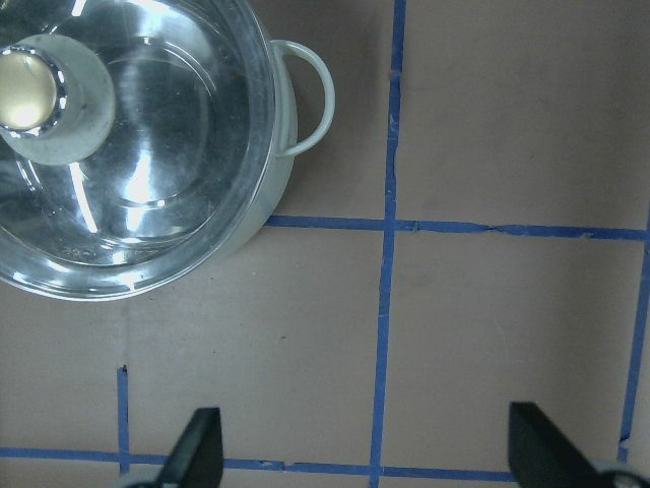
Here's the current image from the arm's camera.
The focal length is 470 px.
- If the gripper moves 0.1 m in the direction it points, is it still short of the lid at x=138, y=102, or not? True or false?
= true
- To center the gripper's aim on the lid at x=138, y=102, which vertical direction in the camera picture?
= up
